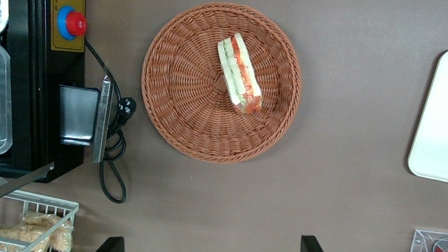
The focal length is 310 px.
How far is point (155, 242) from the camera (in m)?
0.670
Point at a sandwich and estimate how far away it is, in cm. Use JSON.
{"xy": [239, 74], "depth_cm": 51.1}
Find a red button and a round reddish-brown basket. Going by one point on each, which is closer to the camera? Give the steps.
Red button: at (72, 23), depth ~ 51.6 cm
Round reddish-brown basket: at (182, 98), depth ~ 60.4 cm
Comparison: 51.6 < 60.4
Closer: red button
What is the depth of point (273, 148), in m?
0.634
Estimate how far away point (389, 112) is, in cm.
62.0
